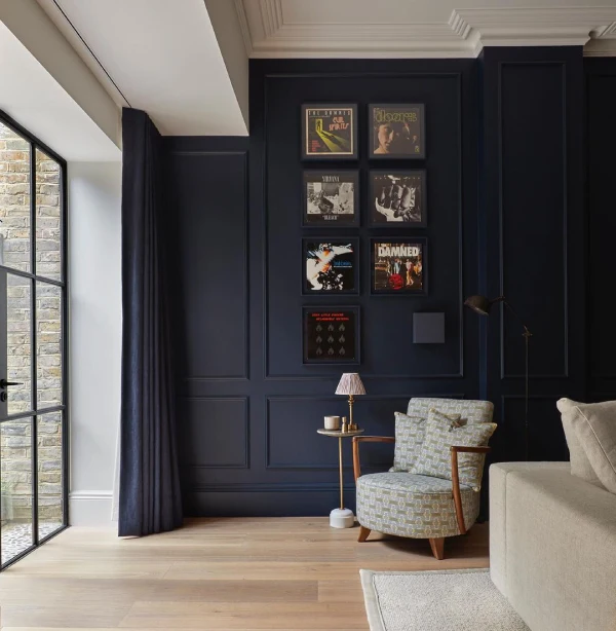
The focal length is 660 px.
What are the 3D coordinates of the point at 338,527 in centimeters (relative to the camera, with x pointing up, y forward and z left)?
(-139, 434, -20)

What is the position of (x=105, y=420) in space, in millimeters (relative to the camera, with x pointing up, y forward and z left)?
(-716, 4492, 1380)

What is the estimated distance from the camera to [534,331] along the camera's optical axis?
4.50 meters

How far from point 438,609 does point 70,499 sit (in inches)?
104

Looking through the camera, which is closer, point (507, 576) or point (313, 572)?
point (507, 576)

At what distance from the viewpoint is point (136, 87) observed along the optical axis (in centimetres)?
390

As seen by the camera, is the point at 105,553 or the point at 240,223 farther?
the point at 240,223

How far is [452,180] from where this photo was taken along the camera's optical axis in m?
4.72

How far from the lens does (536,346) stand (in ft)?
14.8

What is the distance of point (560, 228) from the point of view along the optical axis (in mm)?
4531

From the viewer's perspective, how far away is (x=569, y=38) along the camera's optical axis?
450cm

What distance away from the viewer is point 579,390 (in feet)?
14.7

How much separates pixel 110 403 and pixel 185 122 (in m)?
1.98

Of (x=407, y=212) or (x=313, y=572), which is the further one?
(x=407, y=212)

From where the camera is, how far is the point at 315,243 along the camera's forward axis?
4711mm

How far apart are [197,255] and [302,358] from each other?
3.45ft

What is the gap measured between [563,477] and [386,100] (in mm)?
3092

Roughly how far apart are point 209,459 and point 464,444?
1.82 m

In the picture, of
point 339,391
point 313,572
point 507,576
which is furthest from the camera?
point 339,391

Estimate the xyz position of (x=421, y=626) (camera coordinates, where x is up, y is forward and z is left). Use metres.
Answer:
(-1.29, 2.75, -0.47)

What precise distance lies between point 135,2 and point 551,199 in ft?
9.81

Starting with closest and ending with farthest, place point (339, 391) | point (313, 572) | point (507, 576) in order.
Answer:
point (507, 576), point (313, 572), point (339, 391)

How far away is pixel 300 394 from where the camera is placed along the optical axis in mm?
4695
